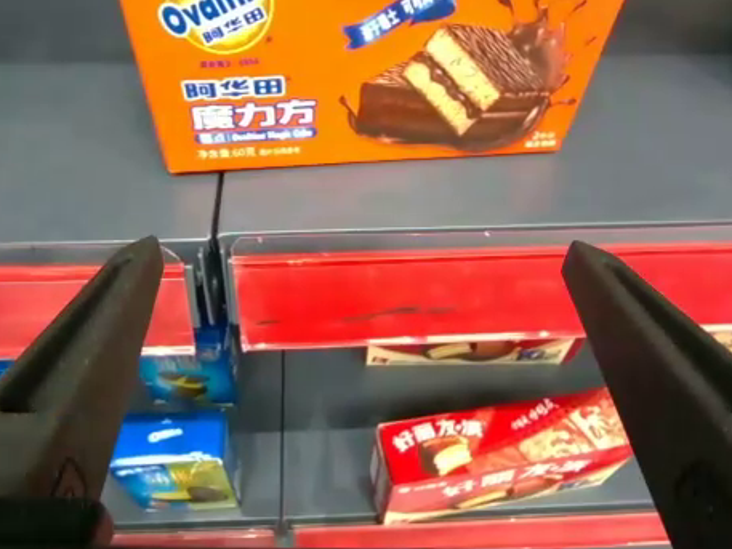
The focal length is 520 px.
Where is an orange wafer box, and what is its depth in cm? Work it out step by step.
Pixel: (364, 72)
Edges: (143, 79), (590, 79)
Apparent size = 590 − 143 = 447 px
Physical size ≈ 17.9 cm
Distance from the camera = focal length × physical size / apparent size = 520 × 17.9 / 447 = 20.8 cm
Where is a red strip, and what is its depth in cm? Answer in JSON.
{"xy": [462, 288], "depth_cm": 21.3}
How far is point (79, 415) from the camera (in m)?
0.080
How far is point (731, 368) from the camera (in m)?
0.083
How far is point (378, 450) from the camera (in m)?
0.464
